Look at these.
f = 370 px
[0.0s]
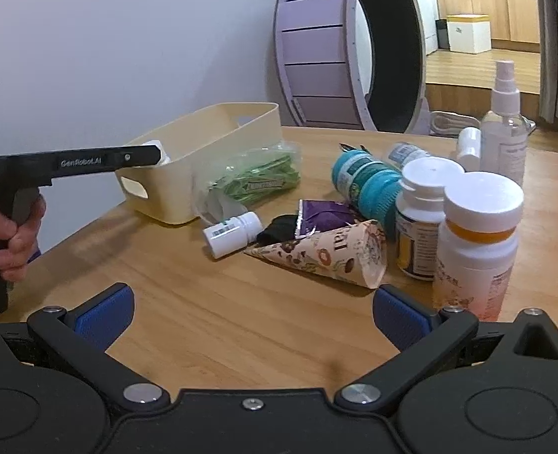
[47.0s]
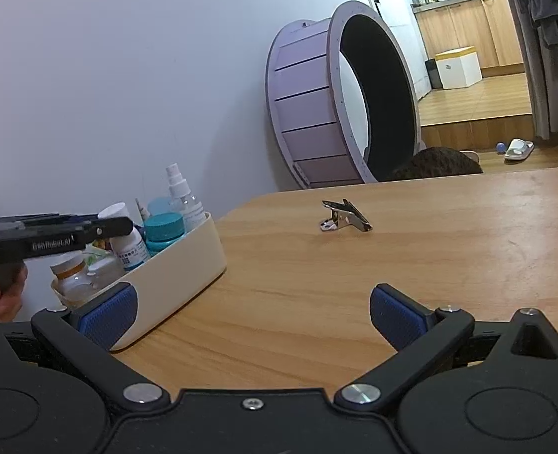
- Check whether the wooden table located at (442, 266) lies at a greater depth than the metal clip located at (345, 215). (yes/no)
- no
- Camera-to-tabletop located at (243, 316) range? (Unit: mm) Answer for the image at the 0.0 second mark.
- Estimated at 255 millimeters.
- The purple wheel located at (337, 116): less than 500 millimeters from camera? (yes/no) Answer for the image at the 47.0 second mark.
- no
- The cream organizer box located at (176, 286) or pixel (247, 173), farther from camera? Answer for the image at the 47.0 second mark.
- Pixel (247, 173), by depth.
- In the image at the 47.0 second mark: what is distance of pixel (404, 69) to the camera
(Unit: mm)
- Estimated at 1586 millimeters.
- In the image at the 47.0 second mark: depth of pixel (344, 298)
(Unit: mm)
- It's 326 millimeters away.
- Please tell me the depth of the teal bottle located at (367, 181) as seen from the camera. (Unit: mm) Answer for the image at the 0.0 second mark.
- Roughly 297 millimeters.
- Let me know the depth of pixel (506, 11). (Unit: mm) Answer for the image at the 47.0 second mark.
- 2409 millimeters or so.
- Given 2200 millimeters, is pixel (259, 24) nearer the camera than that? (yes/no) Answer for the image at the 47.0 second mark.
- yes
